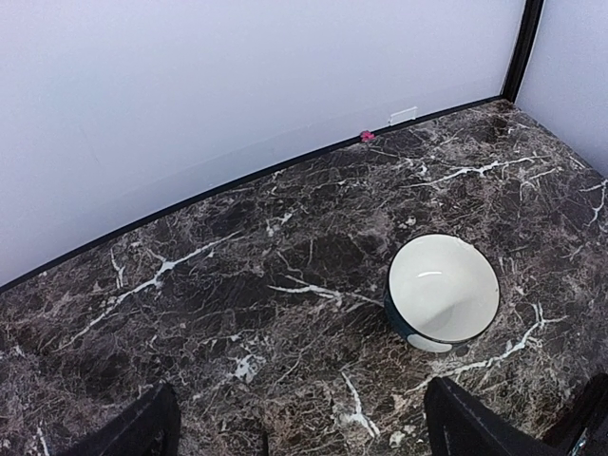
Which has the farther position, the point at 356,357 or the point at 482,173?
the point at 482,173

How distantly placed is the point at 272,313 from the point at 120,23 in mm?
349

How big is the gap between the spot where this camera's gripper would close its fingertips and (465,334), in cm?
20.5

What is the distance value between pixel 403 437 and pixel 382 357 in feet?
0.271

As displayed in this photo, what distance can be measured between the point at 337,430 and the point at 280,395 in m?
0.063

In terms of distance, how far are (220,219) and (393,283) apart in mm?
239

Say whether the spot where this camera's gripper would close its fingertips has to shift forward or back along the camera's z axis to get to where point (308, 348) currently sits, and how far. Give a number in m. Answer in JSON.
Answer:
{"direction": "forward", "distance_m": 0.216}

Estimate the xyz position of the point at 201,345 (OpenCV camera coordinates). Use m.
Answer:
(-0.098, 0.121, 0.315)

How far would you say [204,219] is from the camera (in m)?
0.423

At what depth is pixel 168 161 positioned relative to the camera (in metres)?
0.411

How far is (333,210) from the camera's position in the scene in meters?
0.418

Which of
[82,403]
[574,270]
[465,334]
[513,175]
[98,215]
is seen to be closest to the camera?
[465,334]

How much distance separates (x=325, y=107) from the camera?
47.1cm

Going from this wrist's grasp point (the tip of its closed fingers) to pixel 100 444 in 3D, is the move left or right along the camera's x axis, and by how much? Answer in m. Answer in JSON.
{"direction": "left", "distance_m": 0.047}

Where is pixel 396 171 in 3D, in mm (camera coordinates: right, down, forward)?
(147, -84, 458)

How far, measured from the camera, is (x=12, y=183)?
30.4 cm

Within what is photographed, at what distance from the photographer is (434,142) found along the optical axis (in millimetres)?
499

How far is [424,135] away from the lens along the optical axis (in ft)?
1.679

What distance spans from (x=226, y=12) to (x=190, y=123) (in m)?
0.147

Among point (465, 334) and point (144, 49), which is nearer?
point (465, 334)

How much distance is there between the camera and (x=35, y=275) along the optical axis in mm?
394

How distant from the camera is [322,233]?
1.298 feet

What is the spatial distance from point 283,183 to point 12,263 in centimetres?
44.7

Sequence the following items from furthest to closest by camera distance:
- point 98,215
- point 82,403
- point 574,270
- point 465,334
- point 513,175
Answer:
point 513,175 > point 98,215 > point 574,270 > point 82,403 > point 465,334

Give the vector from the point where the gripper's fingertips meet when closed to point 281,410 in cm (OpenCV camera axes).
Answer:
(-1.6, 11.4, 17.8)

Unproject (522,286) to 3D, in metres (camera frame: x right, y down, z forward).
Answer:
(0.272, 0.069, 0.323)

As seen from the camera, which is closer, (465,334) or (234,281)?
(465,334)
